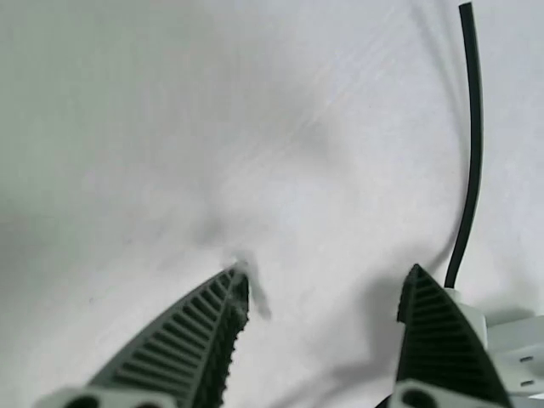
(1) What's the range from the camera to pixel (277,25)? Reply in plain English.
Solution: Pixel (277,25) lies at roughly 14.0 cm from the camera.
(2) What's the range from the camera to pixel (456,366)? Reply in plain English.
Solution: Pixel (456,366) lies at roughly 8.4 cm from the camera.
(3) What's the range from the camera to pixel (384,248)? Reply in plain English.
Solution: Pixel (384,248) lies at roughly 16.3 cm from the camera.
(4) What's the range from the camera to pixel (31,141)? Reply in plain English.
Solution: Pixel (31,141) lies at roughly 12.6 cm from the camera.
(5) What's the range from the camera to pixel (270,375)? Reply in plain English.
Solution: Pixel (270,375) lies at roughly 15.7 cm from the camera.
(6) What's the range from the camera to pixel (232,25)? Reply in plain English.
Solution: Pixel (232,25) lies at roughly 13.6 cm from the camera.
